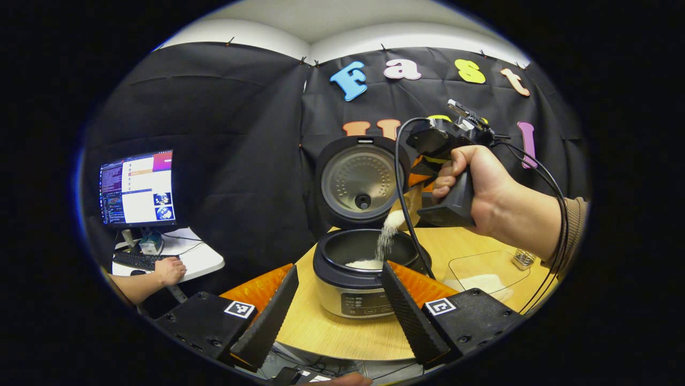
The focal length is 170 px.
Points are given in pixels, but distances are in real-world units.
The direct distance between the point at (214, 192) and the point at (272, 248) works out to 46cm.
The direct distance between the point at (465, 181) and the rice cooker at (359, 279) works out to 20cm.
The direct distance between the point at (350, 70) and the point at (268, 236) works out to 122cm.
